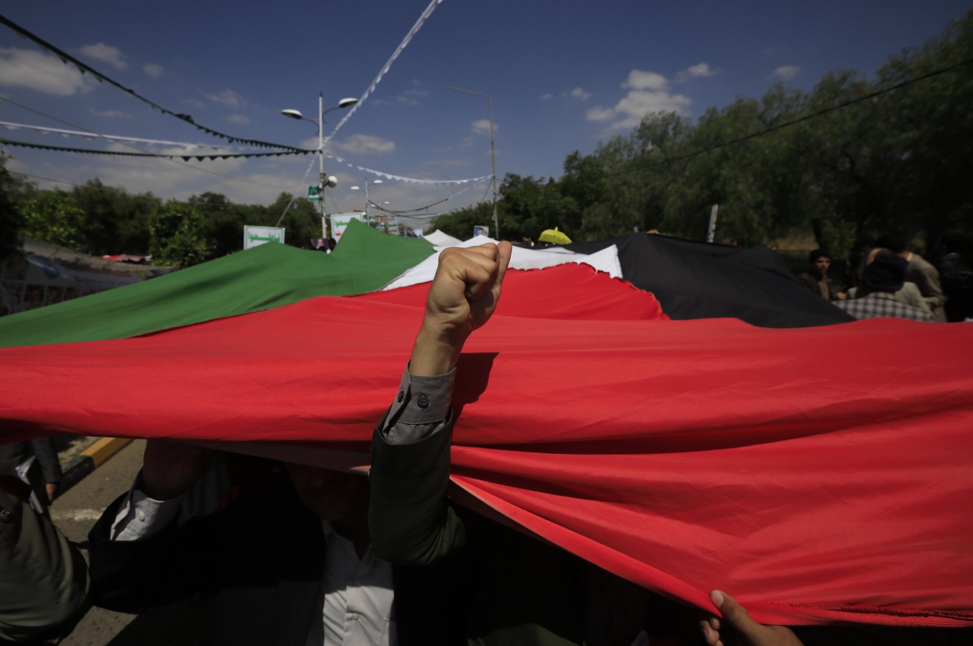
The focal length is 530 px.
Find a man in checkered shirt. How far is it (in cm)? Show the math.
Position in the image: (883, 292)
Edges: (861, 280), (935, 318)
Span in the image = √((935 - 861)² + (318 - 280)²) = 83 px
Actual span ≈ 49.4 cm
Depth = focal length × actual span / span in the image = 530 × 49.4 / 83 = 315.4 cm
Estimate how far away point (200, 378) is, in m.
1.470
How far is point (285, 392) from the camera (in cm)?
147.4
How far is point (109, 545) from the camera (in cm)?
155.8
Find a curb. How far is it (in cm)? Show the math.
Position in the image: (90, 461)
Edges: (58, 486), (131, 438)
Span in the image = √((131 - 58)² + (486 - 438)²) = 87 px
Actual span ≈ 68.4 cm
Depth = focal length × actual span / span in the image = 530 × 68.4 / 87 = 416.7 cm
